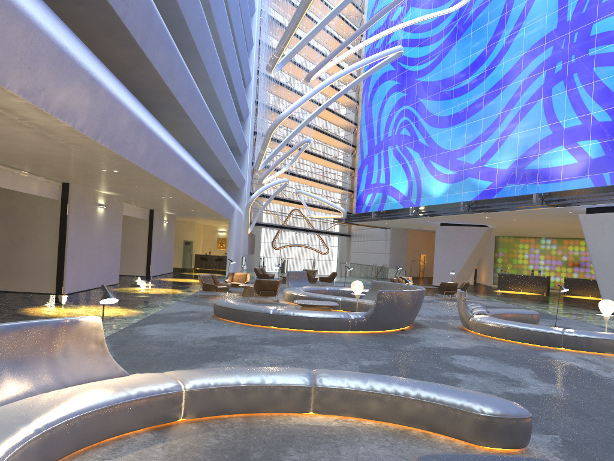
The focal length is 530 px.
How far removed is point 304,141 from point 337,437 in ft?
87.8

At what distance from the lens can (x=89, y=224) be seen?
18048 mm

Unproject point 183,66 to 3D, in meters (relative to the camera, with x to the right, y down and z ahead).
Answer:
(-3.43, -5.02, 14.71)

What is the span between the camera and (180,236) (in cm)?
3958

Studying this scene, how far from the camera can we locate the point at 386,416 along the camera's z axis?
5466mm

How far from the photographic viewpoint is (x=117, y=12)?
9934 mm

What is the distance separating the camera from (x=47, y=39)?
21.3 feet

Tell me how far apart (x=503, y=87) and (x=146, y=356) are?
24.5 m

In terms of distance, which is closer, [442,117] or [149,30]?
[149,30]

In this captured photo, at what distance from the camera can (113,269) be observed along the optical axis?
68.6 feet

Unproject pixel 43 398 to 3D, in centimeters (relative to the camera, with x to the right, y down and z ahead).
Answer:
(-216, 123, 435)

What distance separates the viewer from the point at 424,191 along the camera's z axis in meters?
33.3

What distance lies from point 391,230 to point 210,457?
43987 millimetres

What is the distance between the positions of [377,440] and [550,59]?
24.0 metres

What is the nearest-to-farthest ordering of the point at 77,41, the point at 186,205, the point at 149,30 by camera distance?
the point at 77,41 → the point at 149,30 → the point at 186,205

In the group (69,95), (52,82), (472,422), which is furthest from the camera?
(69,95)

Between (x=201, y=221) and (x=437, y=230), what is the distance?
16.5 m

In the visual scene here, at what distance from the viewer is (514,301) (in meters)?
25.1

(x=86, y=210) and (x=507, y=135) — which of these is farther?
(x=507, y=135)

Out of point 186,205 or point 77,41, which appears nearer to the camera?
point 77,41

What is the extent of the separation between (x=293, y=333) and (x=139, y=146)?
5179mm

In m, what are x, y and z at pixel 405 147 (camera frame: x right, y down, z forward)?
(6.64, -6.78, 35.79)

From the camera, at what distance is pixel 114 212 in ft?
67.8
